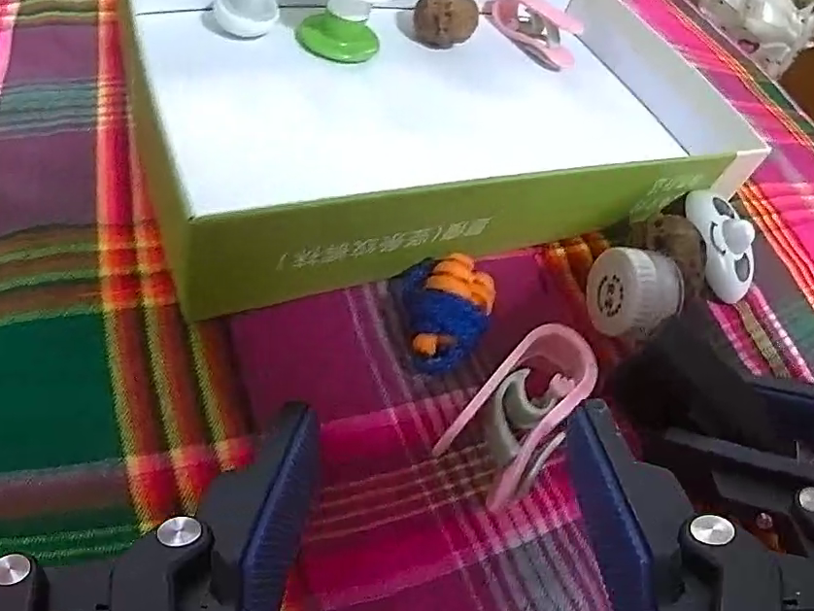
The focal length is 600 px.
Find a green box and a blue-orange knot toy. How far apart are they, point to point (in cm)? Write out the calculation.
Green box: at (299, 174), depth ≈ 17.4 cm
Blue-orange knot toy: at (445, 300), depth ≈ 14.5 cm
Offset across the image ≈ 5.6 cm
Depth offset = 17.4 − 14.5 = 2.9 cm
Straight-line distance = √(offset across the image² + depth offset²) = √(5.6² + 2.9²) = 6.3 cm
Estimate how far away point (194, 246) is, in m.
0.113
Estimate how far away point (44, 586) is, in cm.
6.1
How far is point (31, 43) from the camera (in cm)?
17.0
